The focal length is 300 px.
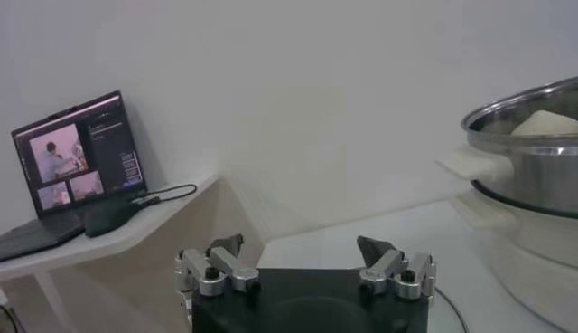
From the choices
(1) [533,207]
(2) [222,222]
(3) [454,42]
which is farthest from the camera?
(2) [222,222]

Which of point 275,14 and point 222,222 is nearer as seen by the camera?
point 275,14

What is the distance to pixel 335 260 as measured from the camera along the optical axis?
570 mm

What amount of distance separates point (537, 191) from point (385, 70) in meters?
0.416

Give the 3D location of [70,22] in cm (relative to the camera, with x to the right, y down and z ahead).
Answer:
(-52.9, -34.9, 70.8)

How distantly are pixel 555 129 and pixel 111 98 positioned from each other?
0.842 meters

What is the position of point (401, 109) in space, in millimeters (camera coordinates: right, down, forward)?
(238, -125, 635)

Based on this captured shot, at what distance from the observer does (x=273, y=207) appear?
2.406 feet

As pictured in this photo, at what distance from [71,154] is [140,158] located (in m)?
0.186

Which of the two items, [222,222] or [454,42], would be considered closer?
[454,42]

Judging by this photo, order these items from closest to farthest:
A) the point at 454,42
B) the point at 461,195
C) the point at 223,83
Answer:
the point at 461,195
the point at 454,42
the point at 223,83

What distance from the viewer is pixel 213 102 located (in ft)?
2.284

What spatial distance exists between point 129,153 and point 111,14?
324 mm

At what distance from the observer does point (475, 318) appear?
0.362 m

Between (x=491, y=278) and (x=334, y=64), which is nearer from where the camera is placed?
(x=491, y=278)

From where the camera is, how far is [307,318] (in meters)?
0.129

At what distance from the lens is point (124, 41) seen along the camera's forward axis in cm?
69.7

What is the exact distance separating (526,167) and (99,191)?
0.842m

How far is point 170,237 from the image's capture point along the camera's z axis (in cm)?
80.4

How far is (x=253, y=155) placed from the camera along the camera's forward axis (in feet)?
2.332

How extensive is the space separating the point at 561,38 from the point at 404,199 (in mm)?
420

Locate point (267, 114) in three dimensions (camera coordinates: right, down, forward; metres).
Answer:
(-0.052, -0.122, 0.683)

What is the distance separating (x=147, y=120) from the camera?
2.406 feet
